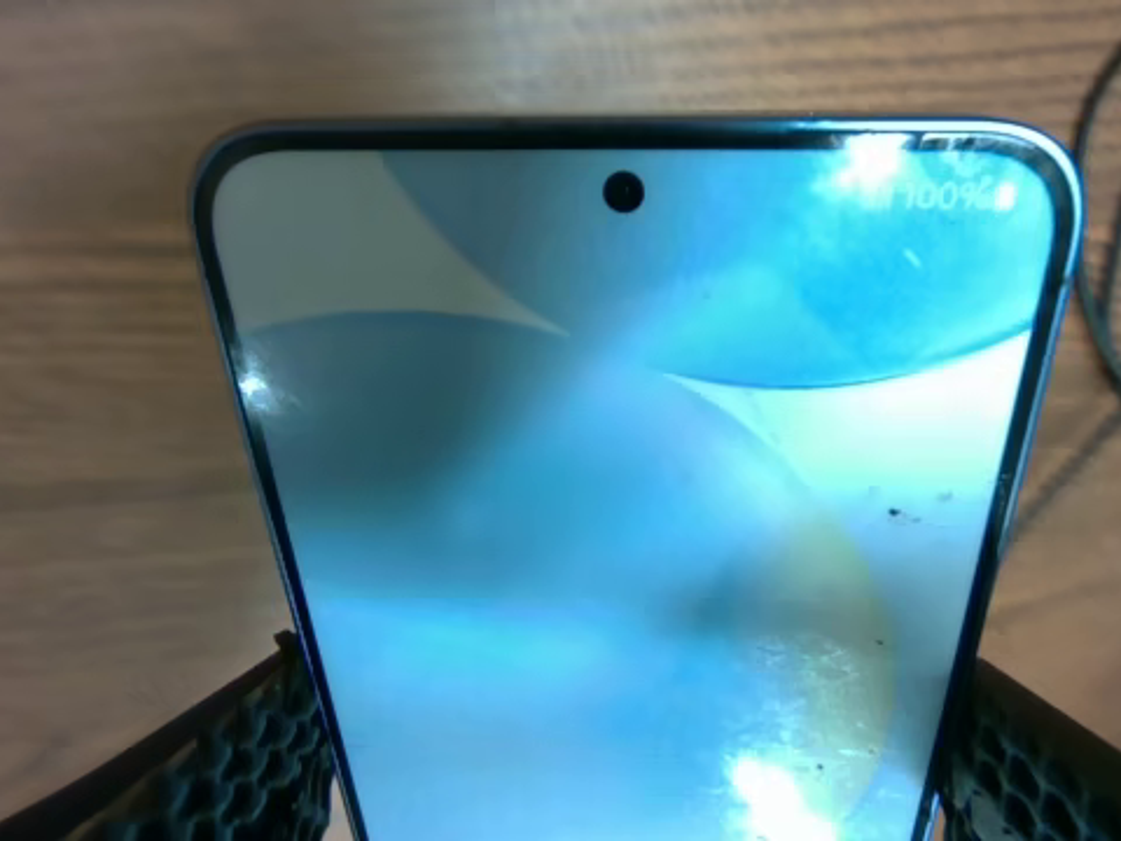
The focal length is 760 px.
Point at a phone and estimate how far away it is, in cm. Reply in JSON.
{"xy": [636, 353], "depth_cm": 6.9}
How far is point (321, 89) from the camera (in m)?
0.20
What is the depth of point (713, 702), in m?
0.09
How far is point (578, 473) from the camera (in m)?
0.07
